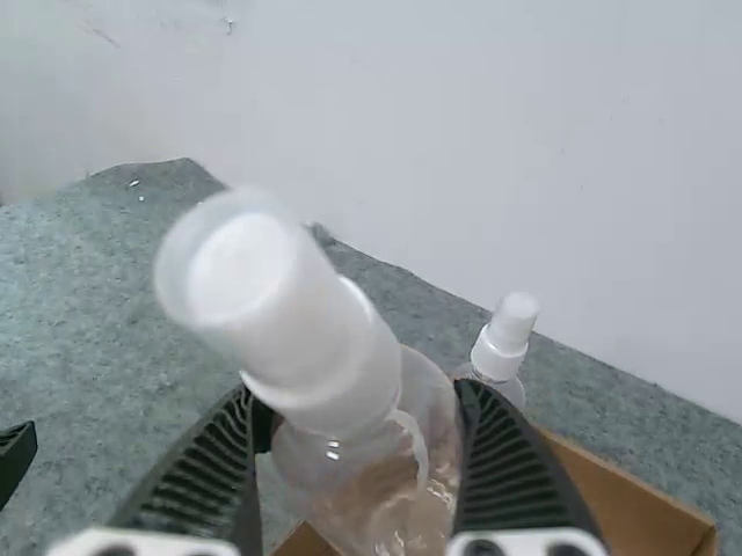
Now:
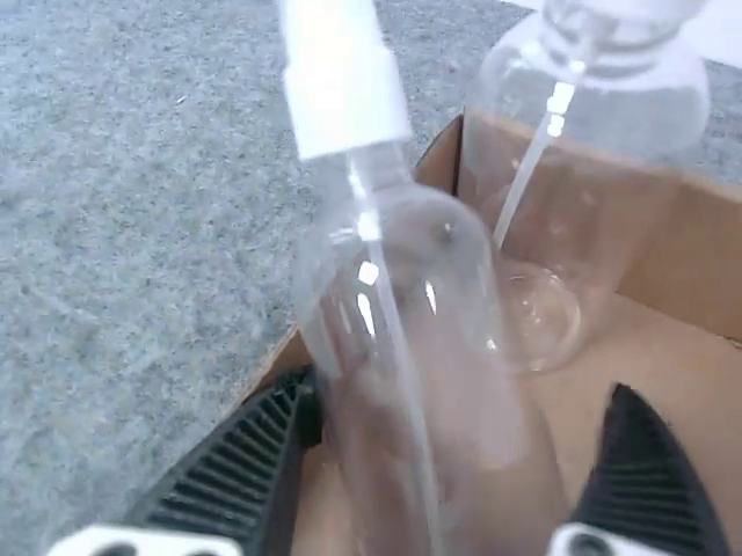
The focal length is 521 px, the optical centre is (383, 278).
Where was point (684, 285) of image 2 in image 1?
hidden
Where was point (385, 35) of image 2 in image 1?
[392, 309]
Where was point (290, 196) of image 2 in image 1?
hidden
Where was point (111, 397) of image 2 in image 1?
hidden
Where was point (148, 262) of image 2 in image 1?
hidden
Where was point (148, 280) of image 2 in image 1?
hidden
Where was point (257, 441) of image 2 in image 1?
on the gripper
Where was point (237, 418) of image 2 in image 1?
on the gripper
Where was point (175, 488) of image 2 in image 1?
on the gripper
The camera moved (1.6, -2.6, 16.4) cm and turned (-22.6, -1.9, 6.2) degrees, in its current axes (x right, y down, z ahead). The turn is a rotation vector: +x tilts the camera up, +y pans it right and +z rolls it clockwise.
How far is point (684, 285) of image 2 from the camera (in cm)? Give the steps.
In image 1: hidden, so can't triangulate
Depth by eye ~ 16.1 cm
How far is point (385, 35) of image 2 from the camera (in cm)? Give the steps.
In image 1: (392, 309)
Lens distortion: small
Without the rotation = (392, 309) rotated by (22.6, 1.9, -6.2) degrees = (402, 95)
Shift in y = 95 - 35 = 60 px
Pixels from centre = 95 - 278 = -183 px
Depth = (focal length * move down - pixels from centre * move ahead) / shift = (521 * (-2.6) - (-183) * 16.4) / 60 = (-1354.6 - (-3001.2)) / 60 = 1646.6 / 60 = 27.4 cm
